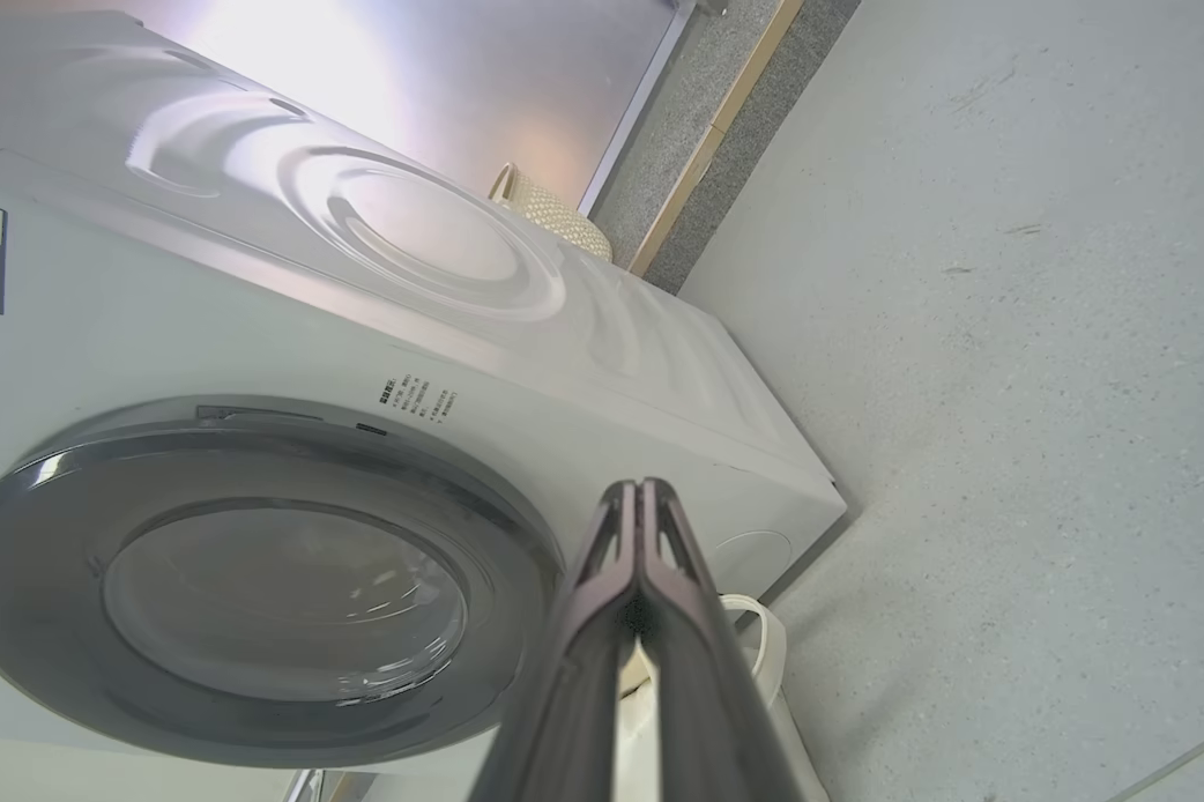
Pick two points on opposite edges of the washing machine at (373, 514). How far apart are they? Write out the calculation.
Physical size ≈ 66.6 cm
Edges: (373, 143), (373, 764)
Size in pixels = 764 − 143 = 621 px
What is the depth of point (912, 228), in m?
0.680
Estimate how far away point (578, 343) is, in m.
0.533
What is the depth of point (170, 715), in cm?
54.2
